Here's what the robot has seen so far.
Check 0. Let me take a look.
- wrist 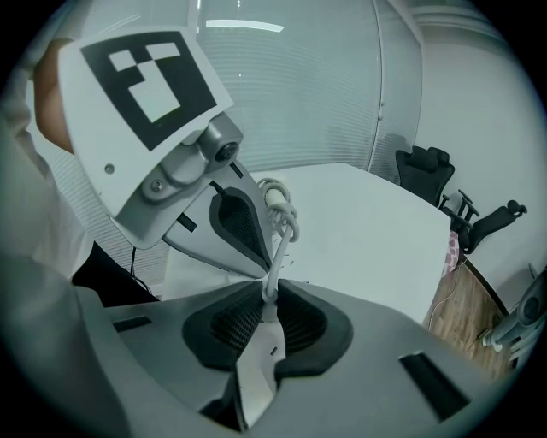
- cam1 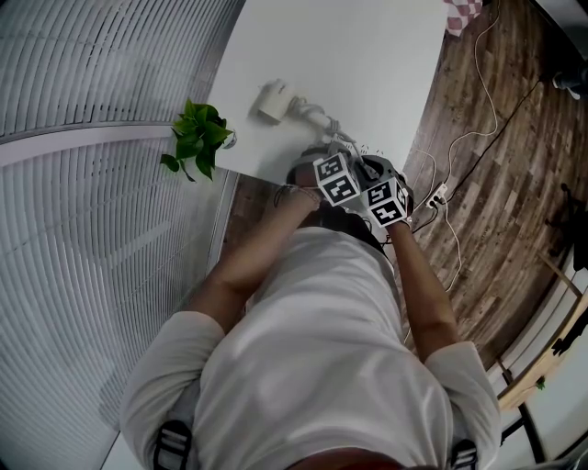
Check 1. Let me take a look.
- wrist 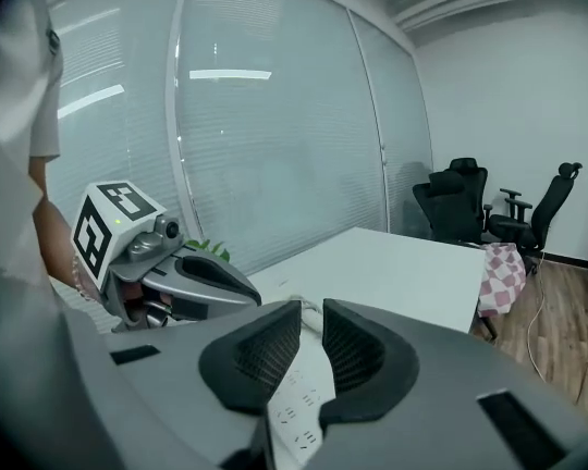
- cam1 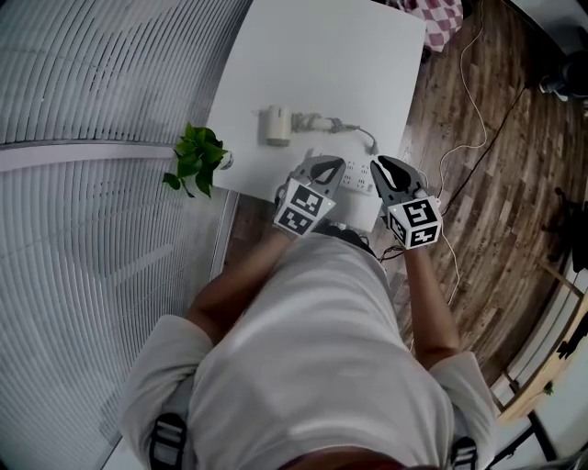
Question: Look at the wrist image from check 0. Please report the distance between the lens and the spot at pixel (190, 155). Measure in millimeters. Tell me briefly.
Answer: Maybe 78 millimetres.

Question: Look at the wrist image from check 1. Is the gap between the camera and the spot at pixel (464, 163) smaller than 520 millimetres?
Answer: Nope

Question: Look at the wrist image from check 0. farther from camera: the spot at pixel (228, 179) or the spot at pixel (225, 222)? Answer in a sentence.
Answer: The spot at pixel (225, 222) is deeper.

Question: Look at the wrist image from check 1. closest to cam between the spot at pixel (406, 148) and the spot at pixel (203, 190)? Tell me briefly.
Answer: Should be the spot at pixel (203, 190).

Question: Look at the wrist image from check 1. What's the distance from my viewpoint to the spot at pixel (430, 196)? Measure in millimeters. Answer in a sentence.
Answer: I'd say 976 millimetres.

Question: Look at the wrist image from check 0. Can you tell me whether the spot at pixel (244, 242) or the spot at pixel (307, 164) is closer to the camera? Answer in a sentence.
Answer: The nearer one is the spot at pixel (244, 242).

